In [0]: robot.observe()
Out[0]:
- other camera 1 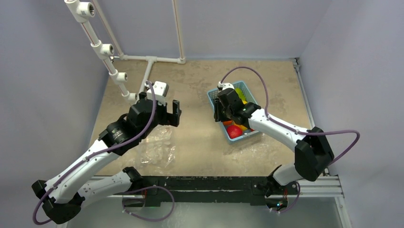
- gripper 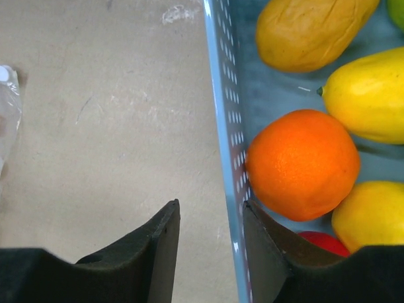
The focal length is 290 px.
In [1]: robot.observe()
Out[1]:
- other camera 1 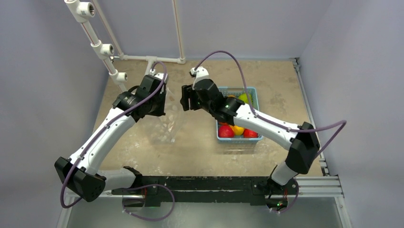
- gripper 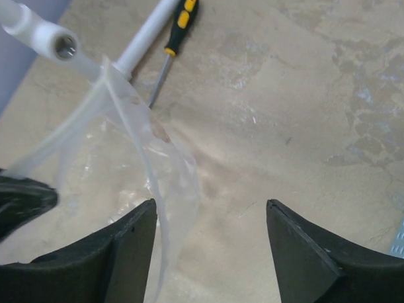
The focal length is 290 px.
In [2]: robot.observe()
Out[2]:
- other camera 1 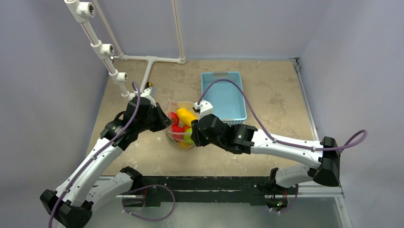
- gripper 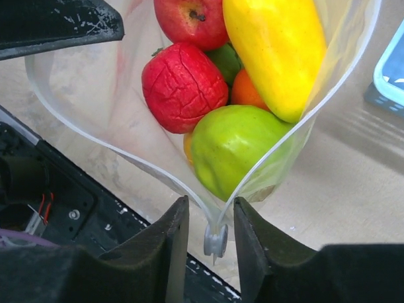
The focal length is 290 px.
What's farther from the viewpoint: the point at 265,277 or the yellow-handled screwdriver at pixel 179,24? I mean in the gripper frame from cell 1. The yellow-handled screwdriver at pixel 179,24 sits farther back.
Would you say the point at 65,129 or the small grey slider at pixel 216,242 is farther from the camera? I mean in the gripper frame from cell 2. I think the point at 65,129.
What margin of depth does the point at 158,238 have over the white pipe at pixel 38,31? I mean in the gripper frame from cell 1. Just about 3 in.
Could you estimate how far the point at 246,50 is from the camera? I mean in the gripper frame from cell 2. I'd say 7 in.
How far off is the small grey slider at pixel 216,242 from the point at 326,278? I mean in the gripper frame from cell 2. Just about 5 in.
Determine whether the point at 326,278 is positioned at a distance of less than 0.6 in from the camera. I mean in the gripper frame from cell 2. Nope.
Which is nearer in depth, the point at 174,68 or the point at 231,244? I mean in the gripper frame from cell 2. The point at 174,68 is nearer.
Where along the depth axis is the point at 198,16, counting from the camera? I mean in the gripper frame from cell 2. About 9 in.
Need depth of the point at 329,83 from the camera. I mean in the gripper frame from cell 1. 14 in or so.
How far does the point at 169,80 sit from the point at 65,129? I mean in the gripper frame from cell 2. Best guess: 10 in.
